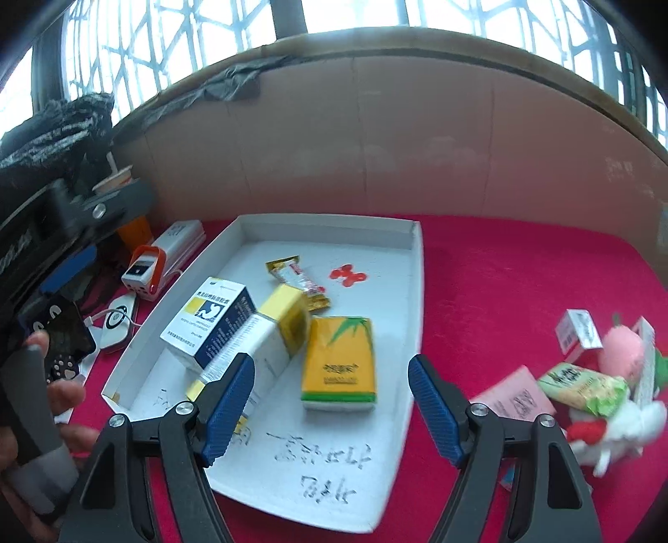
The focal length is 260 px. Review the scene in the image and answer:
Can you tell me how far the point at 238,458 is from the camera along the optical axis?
0.493 feet

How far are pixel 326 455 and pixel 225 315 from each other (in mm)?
130

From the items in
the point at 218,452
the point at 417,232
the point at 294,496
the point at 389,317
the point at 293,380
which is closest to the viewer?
the point at 218,452

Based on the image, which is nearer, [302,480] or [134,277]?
[302,480]

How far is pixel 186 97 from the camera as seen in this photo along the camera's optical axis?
0.278 meters

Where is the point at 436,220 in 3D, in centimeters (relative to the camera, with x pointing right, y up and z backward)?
(16.1, 10.2, -35.7)

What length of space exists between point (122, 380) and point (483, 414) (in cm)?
27.8

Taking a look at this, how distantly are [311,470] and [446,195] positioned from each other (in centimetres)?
38.4

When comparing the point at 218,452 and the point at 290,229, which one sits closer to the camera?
the point at 218,452

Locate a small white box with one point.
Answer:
(577, 333)

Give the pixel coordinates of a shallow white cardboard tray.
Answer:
(413, 267)

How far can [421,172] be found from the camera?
13.01 inches

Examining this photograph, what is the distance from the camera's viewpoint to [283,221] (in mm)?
335

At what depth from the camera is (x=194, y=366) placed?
18.5 cm

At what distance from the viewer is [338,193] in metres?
0.377

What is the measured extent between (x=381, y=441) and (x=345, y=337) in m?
0.082

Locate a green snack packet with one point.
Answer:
(583,388)

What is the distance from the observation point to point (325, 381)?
0.541 feet

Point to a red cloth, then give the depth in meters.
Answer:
(500, 284), 0.245 meters

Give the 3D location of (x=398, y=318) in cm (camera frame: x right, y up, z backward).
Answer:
(6.4, -2.8, -23.1)

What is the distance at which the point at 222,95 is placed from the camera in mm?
271

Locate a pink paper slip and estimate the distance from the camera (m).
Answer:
[517,396], 0.131 m
